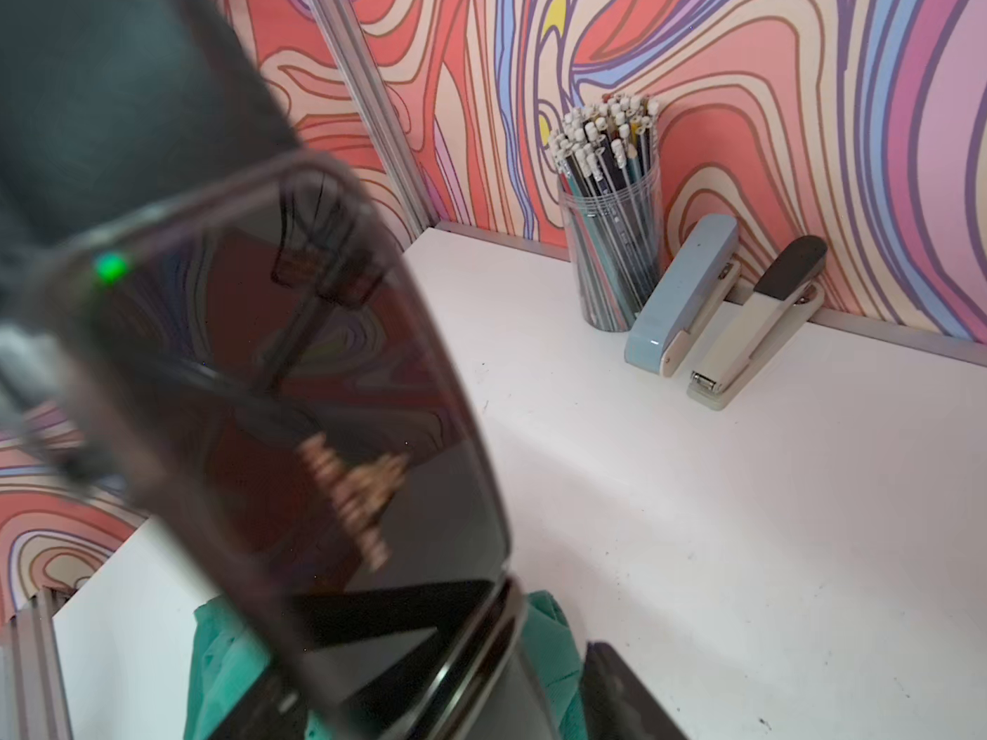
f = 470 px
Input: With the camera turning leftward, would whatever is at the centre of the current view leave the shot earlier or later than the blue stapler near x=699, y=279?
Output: Later
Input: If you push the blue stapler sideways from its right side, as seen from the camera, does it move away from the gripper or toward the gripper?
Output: Toward the gripper
